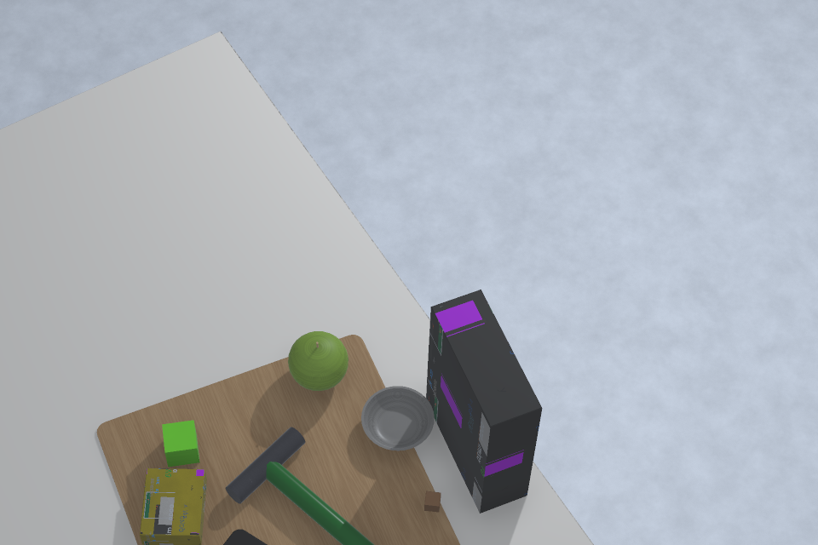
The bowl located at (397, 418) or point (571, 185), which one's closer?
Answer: The bowl located at (397, 418)
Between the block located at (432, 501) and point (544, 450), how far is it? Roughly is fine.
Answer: 1.1 metres
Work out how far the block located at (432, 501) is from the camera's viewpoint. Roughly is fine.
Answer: 2.0 metres
